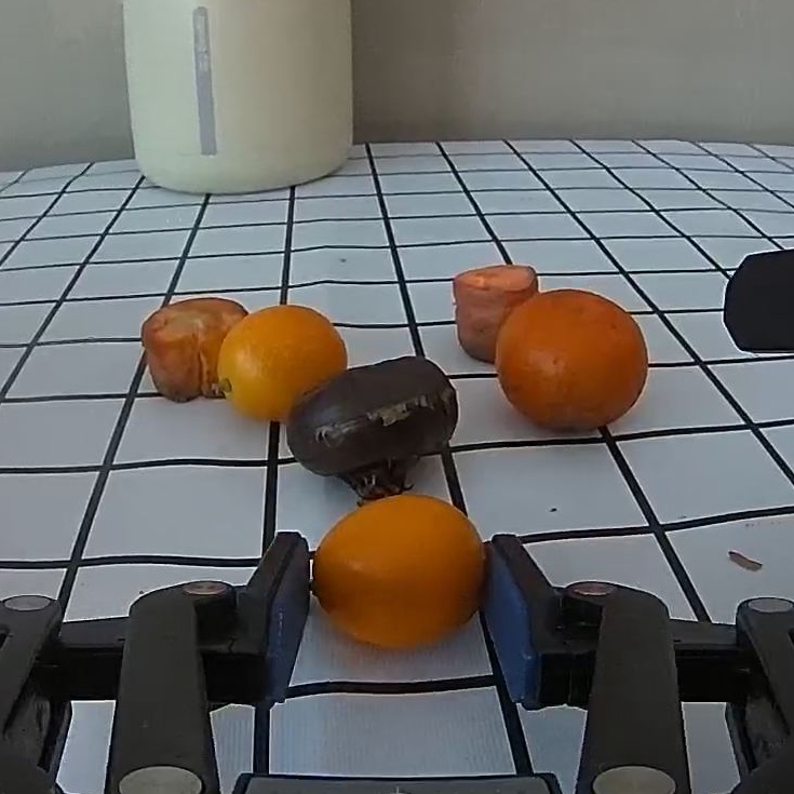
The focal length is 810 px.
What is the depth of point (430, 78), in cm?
54.0
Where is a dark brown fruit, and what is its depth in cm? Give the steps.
Pixel: (373, 419)
Opposite edges: (318, 473), (437, 366)
Size in the image = sqrt((437 - 318)^2 + (473 - 366)^2) = 160 px
Actual size: about 3.9 cm
Depth = focal length * actual size / size in the image = 810 * 3.9 / 160 = 19.7 cm
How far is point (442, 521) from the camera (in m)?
0.147
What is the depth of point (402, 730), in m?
0.138
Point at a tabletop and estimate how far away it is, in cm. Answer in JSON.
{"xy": [778, 479], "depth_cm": 20.4}
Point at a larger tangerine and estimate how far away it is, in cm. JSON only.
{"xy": [569, 360], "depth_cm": 20.9}
